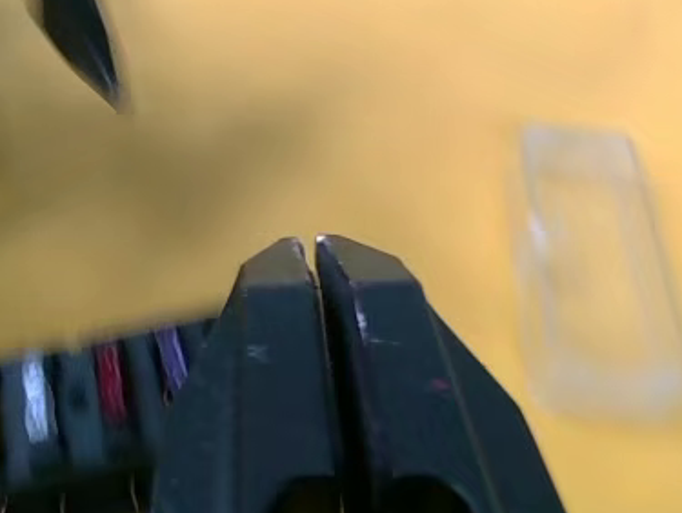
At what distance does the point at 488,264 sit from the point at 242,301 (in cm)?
17.3

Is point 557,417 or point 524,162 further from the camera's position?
point 524,162

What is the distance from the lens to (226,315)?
7.3cm

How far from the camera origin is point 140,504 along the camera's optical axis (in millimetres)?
176

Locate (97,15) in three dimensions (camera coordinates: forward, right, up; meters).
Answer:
(0.206, -0.074, 0.073)

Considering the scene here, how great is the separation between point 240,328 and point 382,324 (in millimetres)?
14

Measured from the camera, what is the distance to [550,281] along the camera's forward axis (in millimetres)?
235

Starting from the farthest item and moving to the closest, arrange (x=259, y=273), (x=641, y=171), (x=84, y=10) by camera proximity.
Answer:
(x=641, y=171)
(x=84, y=10)
(x=259, y=273)

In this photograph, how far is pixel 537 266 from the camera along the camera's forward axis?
0.24 m

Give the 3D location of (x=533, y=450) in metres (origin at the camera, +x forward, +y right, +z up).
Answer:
(0.068, 0.017, -0.017)

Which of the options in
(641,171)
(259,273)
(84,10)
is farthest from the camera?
(641,171)

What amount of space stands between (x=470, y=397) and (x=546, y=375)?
0.506 ft

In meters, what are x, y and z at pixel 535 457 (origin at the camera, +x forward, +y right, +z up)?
(0.068, 0.017, -0.018)

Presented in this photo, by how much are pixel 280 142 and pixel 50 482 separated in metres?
0.15

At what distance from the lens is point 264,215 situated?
244 mm

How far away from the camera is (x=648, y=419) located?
0.21 m

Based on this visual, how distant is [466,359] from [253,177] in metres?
0.19

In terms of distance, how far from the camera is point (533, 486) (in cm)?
6.6

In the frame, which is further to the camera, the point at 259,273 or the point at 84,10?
the point at 84,10

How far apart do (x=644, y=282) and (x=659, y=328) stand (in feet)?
0.05

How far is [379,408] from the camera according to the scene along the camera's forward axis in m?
0.07

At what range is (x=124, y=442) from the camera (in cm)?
16.6
